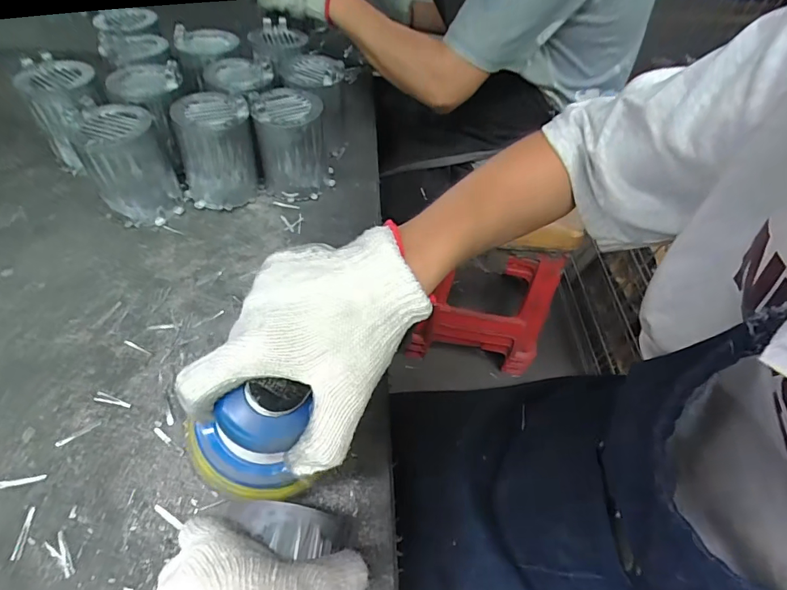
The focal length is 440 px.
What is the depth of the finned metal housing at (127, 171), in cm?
53.2
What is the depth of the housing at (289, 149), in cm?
57.8
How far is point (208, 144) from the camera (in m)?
0.514
